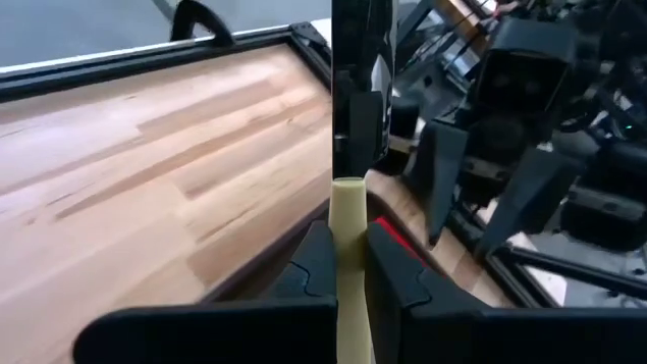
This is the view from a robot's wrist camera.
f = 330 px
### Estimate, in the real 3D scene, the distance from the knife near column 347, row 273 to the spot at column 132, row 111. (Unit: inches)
15.8 in.

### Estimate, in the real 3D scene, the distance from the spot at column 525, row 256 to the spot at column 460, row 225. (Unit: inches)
4.2 in.

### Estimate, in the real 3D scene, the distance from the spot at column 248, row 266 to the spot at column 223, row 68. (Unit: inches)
12.3 in.

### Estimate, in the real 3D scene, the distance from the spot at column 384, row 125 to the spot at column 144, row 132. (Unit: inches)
14.8 in.

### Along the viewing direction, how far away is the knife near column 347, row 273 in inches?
3.8 in.

